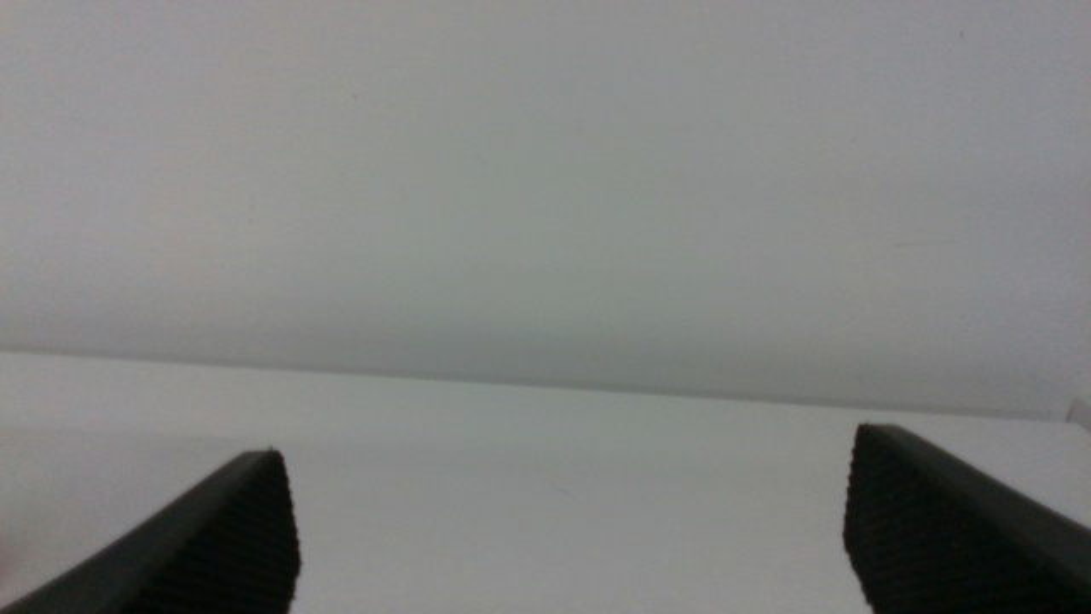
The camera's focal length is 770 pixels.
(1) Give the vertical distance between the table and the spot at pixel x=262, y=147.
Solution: 17.1 cm
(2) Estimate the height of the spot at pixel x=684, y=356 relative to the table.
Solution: 1.6 cm
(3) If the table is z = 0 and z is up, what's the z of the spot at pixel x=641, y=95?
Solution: 22.9 cm
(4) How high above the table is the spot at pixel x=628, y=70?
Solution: 24.7 cm
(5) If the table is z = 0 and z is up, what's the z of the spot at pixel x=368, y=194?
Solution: 13.9 cm
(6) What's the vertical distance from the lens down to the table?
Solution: 27.3 cm
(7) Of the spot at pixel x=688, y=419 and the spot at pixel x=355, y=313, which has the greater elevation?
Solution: the spot at pixel x=355, y=313
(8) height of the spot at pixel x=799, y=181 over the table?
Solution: 17.3 cm
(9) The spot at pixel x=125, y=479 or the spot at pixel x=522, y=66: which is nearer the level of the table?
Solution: the spot at pixel x=125, y=479
